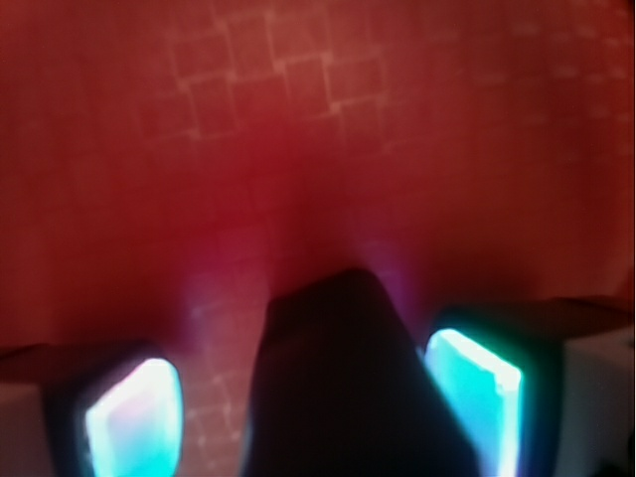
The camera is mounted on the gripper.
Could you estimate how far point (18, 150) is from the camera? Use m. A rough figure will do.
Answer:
Roughly 0.06 m
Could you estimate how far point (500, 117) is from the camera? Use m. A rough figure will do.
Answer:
Roughly 0.07 m
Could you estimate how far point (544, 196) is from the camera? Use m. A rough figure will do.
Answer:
Roughly 0.07 m
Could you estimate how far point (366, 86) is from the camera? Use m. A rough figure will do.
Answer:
Roughly 0.06 m
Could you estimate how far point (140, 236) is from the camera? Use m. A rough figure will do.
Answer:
Roughly 0.07 m
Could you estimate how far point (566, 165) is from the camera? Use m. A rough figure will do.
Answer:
Roughly 0.07 m
